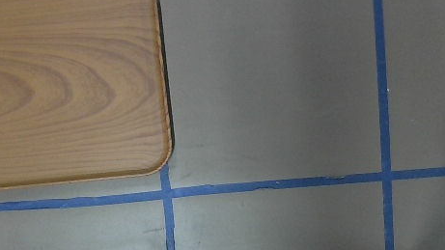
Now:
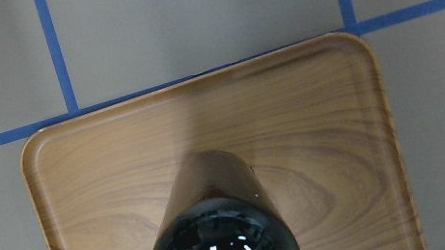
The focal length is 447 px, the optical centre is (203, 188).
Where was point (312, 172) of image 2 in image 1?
[100, 70]
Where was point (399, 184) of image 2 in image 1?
[162, 91]
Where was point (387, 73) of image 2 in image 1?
[166, 7]
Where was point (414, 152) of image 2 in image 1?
[177, 70]
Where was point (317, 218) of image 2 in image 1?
[98, 106]
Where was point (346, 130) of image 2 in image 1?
[130, 43]
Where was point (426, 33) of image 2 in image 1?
out of view
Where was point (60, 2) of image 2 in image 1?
out of view
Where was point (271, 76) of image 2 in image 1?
out of view
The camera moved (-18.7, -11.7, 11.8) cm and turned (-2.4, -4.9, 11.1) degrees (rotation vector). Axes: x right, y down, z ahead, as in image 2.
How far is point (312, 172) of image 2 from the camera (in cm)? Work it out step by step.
Match in image 1: (100, 70)
Lens distortion: small
With the camera's turn undone = (100, 70) rotated by (2.4, 4.9, -11.1) degrees = (116, 71)
Parallax in x = 116 - 312 = -196 px
Pixels from centre = 116 - 203 = -87 px
Depth = (focal length · move right - pixels from centre · move ahead) / parallax = (447 · (-18.7) - (-87) · 11.8) / (-196) = (-8358.9 - (-1026.6)) / (-196) = -7332.3 / (-196) = 37.4 cm
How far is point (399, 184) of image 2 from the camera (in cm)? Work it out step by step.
Match in image 1: (162, 91)
Lens distortion: small
With the camera's turn undone = (162, 91) rotated by (2.4, 4.9, -11.1) degrees = (180, 78)
Parallax in x = 180 - 399 = -219 px
Pixels from centre = 180 - 203 = -23 px
Depth = (focal length · move right - pixels from centre · move ahead) / parallax = (447 · (-18.7) - (-23) · 11.8) / (-219) = (-8358.9 - (-271.4)) / (-219) = -8087.5 / (-219) = 36.9 cm
